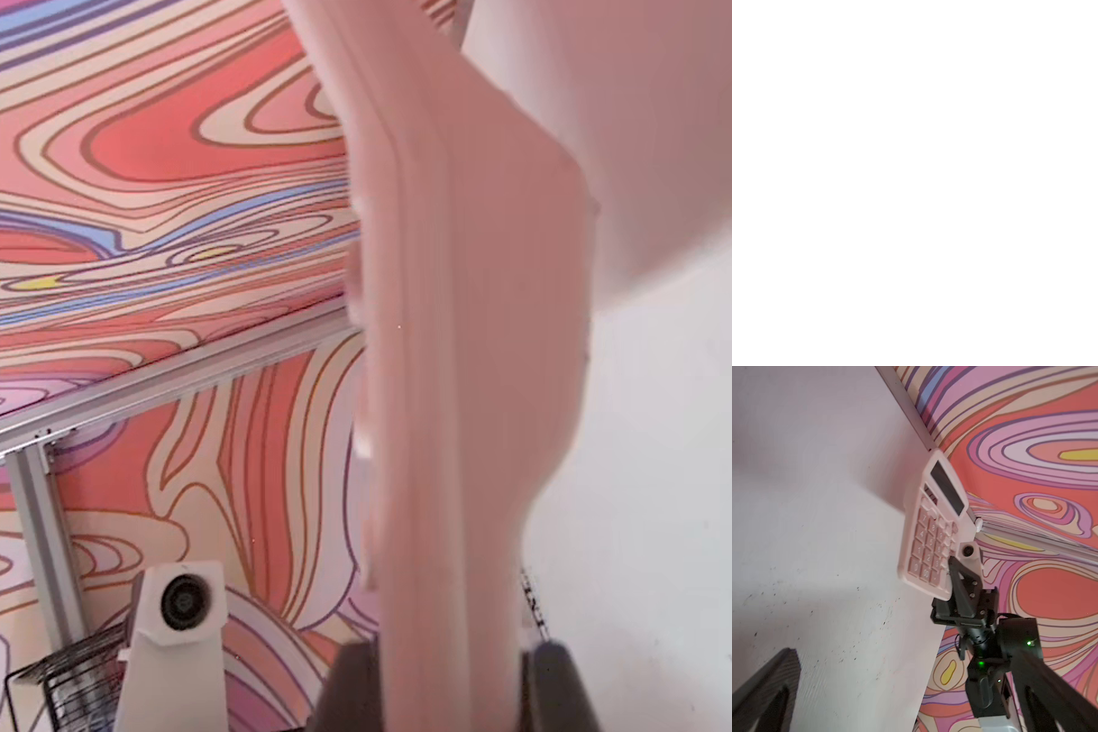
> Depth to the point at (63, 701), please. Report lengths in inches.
28.3
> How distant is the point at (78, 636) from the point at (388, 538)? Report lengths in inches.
29.8
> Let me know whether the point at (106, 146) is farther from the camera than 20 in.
no
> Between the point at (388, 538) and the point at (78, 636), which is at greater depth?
point at (78, 636)
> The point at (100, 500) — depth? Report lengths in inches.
31.7
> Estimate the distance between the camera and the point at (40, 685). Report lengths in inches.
29.7
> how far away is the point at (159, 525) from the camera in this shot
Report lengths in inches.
31.6
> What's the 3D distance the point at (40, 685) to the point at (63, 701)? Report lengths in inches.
1.8
